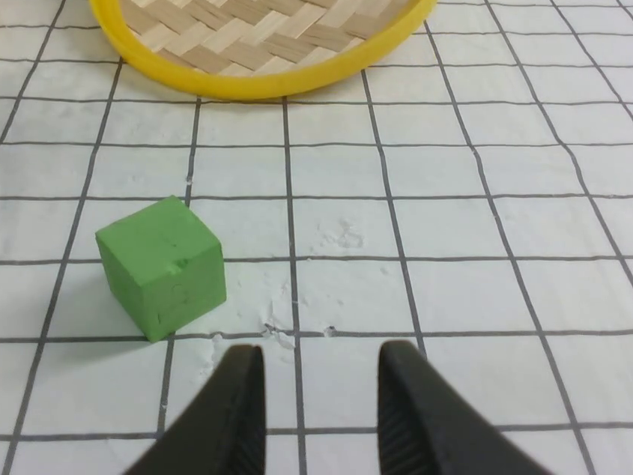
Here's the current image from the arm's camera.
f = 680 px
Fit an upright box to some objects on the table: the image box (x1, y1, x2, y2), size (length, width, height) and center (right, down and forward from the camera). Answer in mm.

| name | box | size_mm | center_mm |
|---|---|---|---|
| green cube | [96, 197, 225, 342] | [36, 33, 37] | [-59, 15, 258] |

